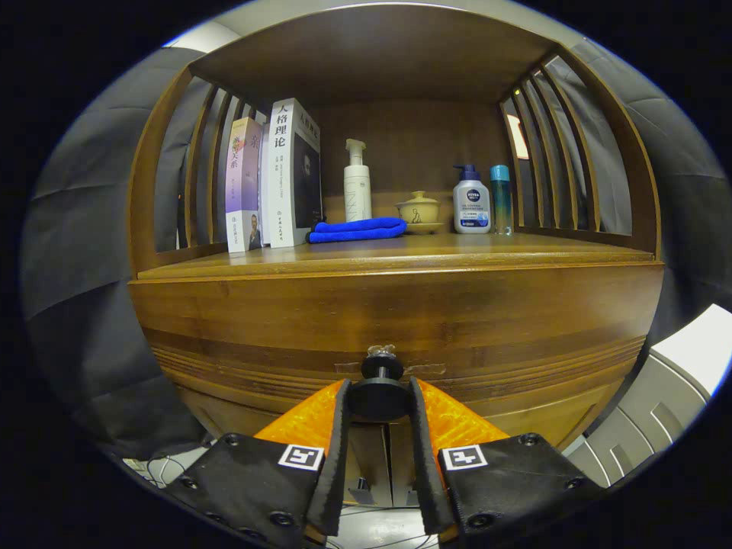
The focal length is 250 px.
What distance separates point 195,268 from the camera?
0.591 feet

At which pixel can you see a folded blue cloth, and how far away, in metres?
[359,229], 0.342 metres

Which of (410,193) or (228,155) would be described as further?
(410,193)

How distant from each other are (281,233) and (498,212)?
0.352 meters

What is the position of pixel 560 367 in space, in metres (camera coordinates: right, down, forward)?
(0.160, 0.087, 0.146)

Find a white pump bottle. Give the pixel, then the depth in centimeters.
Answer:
(357, 183), 37.7 centimeters

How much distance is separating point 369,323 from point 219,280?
119 millimetres

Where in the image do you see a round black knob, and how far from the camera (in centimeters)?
[381, 387], 12.3 centimeters

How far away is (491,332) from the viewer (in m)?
0.150

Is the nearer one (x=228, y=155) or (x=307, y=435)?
(x=307, y=435)

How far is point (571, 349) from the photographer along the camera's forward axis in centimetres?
14.3

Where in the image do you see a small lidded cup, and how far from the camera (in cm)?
[417,209], 38.4 cm

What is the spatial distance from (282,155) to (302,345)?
0.924 feet

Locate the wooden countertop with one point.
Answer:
(502, 247)

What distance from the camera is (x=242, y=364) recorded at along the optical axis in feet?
0.590

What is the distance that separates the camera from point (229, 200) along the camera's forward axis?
29.8 cm

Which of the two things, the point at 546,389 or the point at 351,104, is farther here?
the point at 351,104

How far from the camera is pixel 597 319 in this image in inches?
5.31

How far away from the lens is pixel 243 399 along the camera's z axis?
0.617ft

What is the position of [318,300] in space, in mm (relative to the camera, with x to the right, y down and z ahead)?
(-31, 19, 159)

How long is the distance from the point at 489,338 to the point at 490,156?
46.8 centimetres

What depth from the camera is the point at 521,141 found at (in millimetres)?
360

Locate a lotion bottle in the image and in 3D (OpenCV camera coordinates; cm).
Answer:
(471, 201), at (17.1, -14.0, 37.0)
